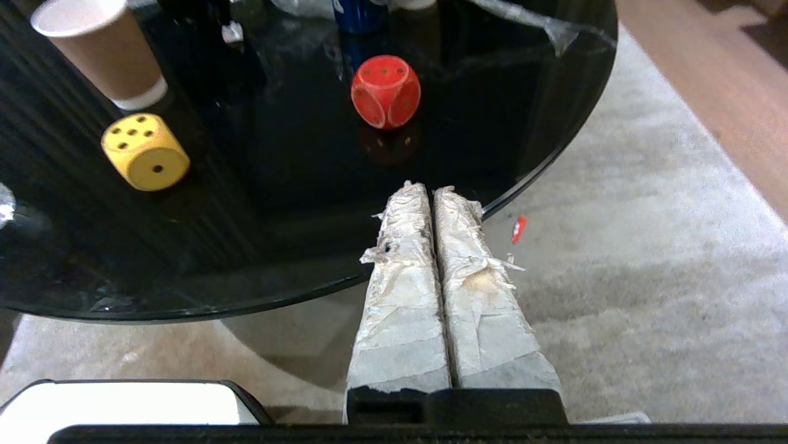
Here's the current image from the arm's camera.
The red die at (386,92) is approximately 0.067 m in width.
The yellow die at (144,150) measures 0.053 m across.
The estimated depth of the red die at (386,92) from the camera is 0.352 m.
